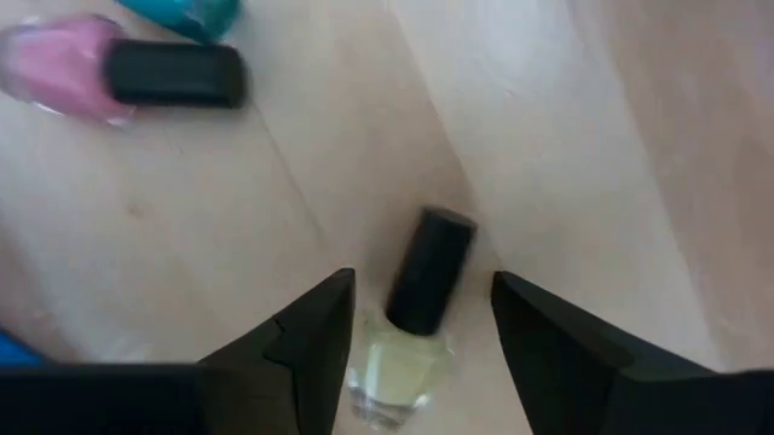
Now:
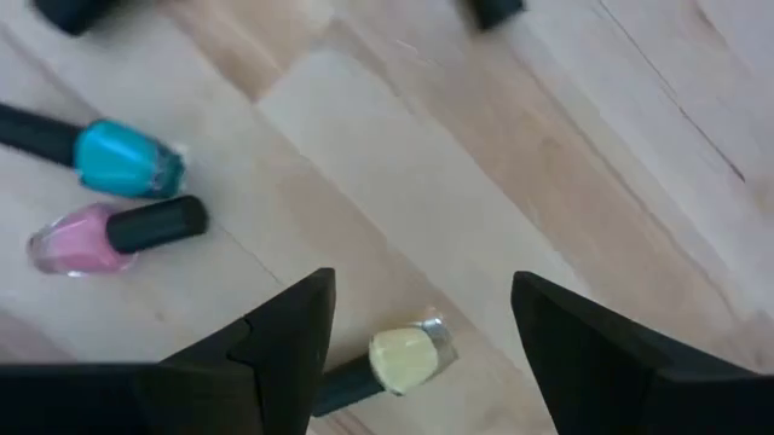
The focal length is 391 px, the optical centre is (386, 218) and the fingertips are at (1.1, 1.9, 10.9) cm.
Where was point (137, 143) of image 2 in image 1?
out of view
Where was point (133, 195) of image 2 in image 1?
[162, 22]
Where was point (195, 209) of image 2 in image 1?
[233, 70]
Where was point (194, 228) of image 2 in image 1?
[222, 97]
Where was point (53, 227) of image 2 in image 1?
[27, 28]
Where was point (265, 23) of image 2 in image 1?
out of view
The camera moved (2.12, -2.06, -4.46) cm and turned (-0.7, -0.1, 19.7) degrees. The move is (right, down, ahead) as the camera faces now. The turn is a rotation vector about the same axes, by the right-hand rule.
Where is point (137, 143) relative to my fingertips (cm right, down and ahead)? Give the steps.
In image 1: out of view, so can't triangulate
Estimated depth: about 13.7 cm
Right of the camera = (x - centre x) * depth / focal length = (137 - 386) * 13.7 / 391 = -8.7 cm
Down from the camera = (y - centre y) * depth / focal length = (143 - 218) * 13.7 / 391 = -2.6 cm
From the fingertips = (right, down, depth) - fingertips = (-8.7, -2.6, 13.7) - (1.1, 1.9, 10.9) = (-9.8, -4.5, 2.8) cm
Is that point where the fingertips would close? no
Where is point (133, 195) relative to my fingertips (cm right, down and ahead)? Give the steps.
In image 1: (162, 22)
Lens distortion: small
Without the rotation = (162, 22) rotated by (0.7, 0.1, -19.7) degrees = (108, 104)
Shift in y = 104 - 195 = -91 px
Pixels from centre = 104 - 218 = -114 px
Depth = (focal length * move down - pixels from centre * move ahead) / shift = (391 * (-2.06) - (-114) * (-4.46)) / (-91) = (-805.46 - 508.44) / (-91) = -1313.9 / (-91) = 14.4 cm
Right of the camera = (x - centre x) * depth / focal length = (133 - 386) * 14.4 / 391 = -9.3 cm
Down from the camera = (y - centre y) * depth / focal length = (195 - 218) * 14.4 / 391 = -0.8 cm
From the fingertips = (right, down, depth) - fingertips = (-9.3, -0.8, 14.4) - (1.1, 1.9, 10.9) = (-10.4, -2.7, 3.5) cm
Is that point where the fingertips would close? no
